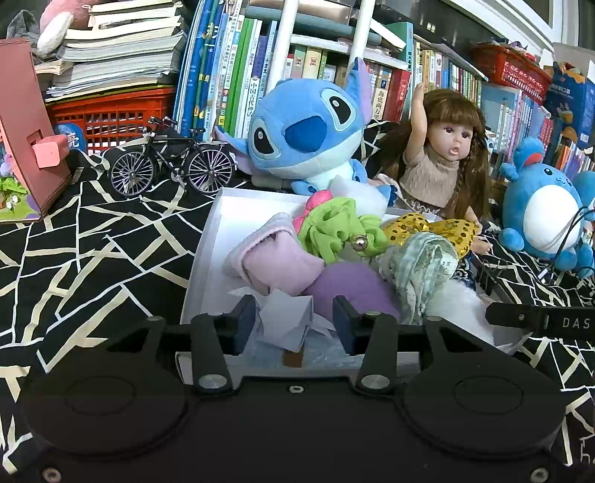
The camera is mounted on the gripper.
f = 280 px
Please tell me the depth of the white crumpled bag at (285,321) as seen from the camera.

Depth: 0.154 meters.

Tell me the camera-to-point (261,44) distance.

About 0.338 meters.

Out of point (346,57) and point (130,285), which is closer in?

Closer: point (130,285)

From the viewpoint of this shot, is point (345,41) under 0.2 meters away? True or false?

false

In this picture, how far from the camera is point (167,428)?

The depth is 0.041 meters.

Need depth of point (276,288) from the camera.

Approximately 0.182 meters.

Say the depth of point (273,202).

Point (273,202) sits about 0.320 meters away.

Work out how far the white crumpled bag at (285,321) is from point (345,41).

I get 0.414 meters.

